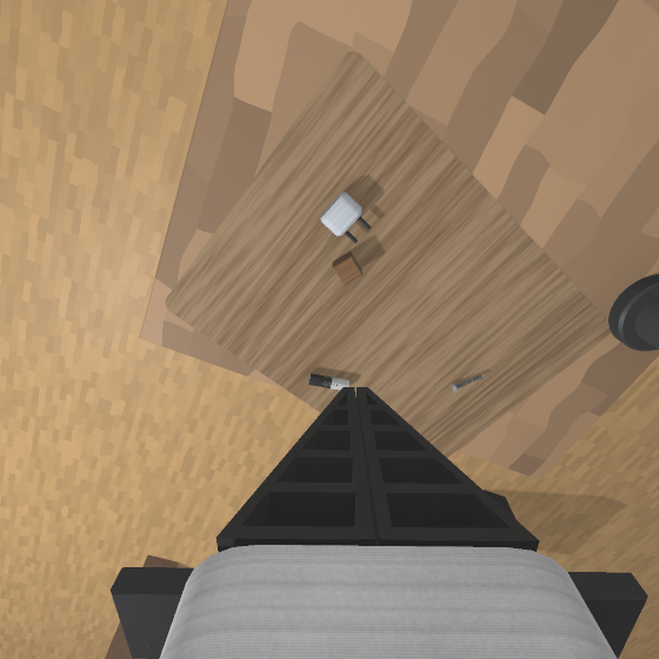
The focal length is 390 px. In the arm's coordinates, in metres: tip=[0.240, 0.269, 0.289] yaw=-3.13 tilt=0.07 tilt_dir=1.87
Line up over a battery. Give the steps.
Battery: pixel (327, 381)
Spot straight below the gripper: (336, 241)
Offset right in the picture ≈ -0.009 m
Offset up in the picture ≈ -0.171 m
Picture right, in the arm's axes = (cos(yaw), sin(yaw)) = (cos(-3.13), sin(-3.13)) = (-1.000, -0.012)
Picture up, in the arm's axes = (-sin(yaw), cos(yaw)) = (0.012, -1.000)
Move = offset right · picture right + offset up · picture up = -0.009 · (-1.000, -0.012) + (-0.171) · (0.012, -1.000) = (0.007, 0.171) m
Target = tip + move = (0.240, 0.269) + (0.007, 0.171) = (0.247, 0.440) m
Length of the move = √(0.007² + 0.171²) = 0.171 m
Lined up before moving (within 0.02 m)? 0.171 ≥ 0.02, so no
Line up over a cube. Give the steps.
Cube: pixel (347, 267)
Spot straight below the gripper: (336, 241)
Offset right in the picture ≈ 0.011 m
Offset up in the picture ≈ -0.022 m
Picture right, in the arm's axes = (cos(yaw), sin(yaw)) = (cos(-3.13), sin(-3.13)) = (-1.000, -0.012)
Picture up, in the arm's axes = (-sin(yaw), cos(yaw)) = (0.012, -1.000)
Move = offset right · picture right + offset up · picture up = 0.011 · (-1.000, -0.012) + (-0.022) · (0.012, -1.000) = (-0.011, 0.022) m
Target = tip + move = (0.240, 0.269) + (-0.011, 0.022) = (0.229, 0.291) m
Length of the move = √((-0.011)² + 0.022²) = 0.025 m
Lined up before moving (within 0.02 m)? 0.025 ≥ 0.02, so no
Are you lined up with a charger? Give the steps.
Charger: pixel (343, 215)
Spot straight below the gripper: (336, 241)
Offset right in the picture ≈ 0.005 m
Offset up in the picture ≈ 0.030 m
Picture right, in the arm's axes = (cos(yaw), sin(yaw)) = (cos(-3.13), sin(-3.13)) = (-1.000, -0.012)
Picture up, in the arm's axes = (-sin(yaw), cos(yaw)) = (0.012, -1.000)
Move = offset right · picture right + offset up · picture up = 0.005 · (-1.000, -0.012) + 0.030 · (0.012, -1.000) = (-0.005, -0.030) m
Target = tip + move = (0.240, 0.269) + (-0.005, -0.030) = (0.235, 0.239) m
Length of the move = √((-0.005)² + (-0.030)²) = 0.030 m
Lined up (within 0.02 m)? 0.030 ≥ 0.02, so no
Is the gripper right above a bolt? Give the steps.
Bolt: pixel (467, 381)
Spot straight below the gripper: (336, 241)
Offset right in the picture ≈ 0.166 m
Offset up in the picture ≈ -0.176 m
Picture right, in the arm's axes = (cos(yaw), sin(yaw)) = (cos(-3.13), sin(-3.13)) = (-1.000, -0.012)
Picture up, in the arm's axes = (-sin(yaw), cos(yaw)) = (0.012, -1.000)
Move = offset right · picture right + offset up · picture up = 0.166 · (-1.000, -0.012) + (-0.176) · (0.012, -1.000) = (-0.168, 0.174) m
Target = tip + move = (0.240, 0.269) + (-0.168, 0.174) = (0.072, 0.443) m
Length of the move = √((-0.168)² + 0.174²) = 0.242 m
Lined up (within 0.02 m)? 0.242 ≥ 0.02, so no
